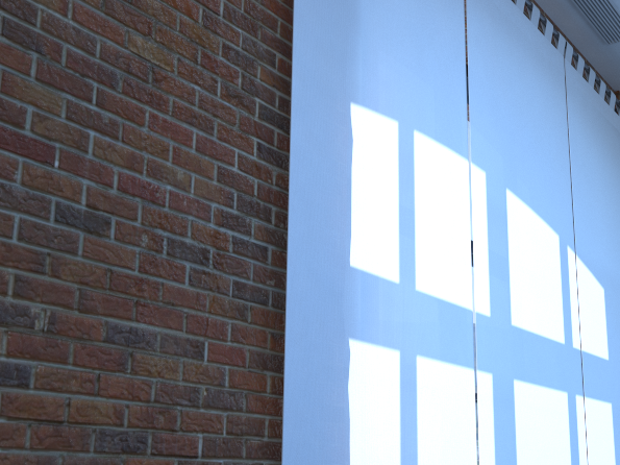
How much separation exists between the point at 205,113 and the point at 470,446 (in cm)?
181

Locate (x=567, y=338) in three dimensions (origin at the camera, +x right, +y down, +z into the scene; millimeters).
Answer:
(1348, 554, 4783)

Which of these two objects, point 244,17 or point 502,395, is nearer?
point 244,17

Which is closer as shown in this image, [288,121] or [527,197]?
[288,121]

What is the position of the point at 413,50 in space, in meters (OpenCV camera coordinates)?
(0.42, -0.74, 3.75)

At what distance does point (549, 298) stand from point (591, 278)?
28.5 inches

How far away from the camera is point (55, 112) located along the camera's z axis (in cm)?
226

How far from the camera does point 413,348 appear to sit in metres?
3.41

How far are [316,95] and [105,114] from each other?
900 mm

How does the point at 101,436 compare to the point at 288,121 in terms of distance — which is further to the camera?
the point at 288,121

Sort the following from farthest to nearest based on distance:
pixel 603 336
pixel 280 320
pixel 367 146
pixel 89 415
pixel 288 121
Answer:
pixel 603 336, pixel 367 146, pixel 288 121, pixel 280 320, pixel 89 415

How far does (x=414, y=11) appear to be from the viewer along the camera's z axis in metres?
3.81

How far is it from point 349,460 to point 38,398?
3.89ft

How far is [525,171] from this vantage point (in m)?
4.62

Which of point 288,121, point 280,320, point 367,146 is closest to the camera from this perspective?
point 280,320

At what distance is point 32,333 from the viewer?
2.12 m

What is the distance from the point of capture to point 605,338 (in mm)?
5318

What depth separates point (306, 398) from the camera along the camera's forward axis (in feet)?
9.24

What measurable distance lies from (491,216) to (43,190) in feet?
8.05

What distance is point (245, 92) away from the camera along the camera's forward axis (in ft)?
9.53

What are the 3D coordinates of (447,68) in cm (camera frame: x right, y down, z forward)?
(60, -72, 401)

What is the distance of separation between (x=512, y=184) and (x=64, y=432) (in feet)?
9.35

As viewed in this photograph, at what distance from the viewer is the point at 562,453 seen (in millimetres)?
4496
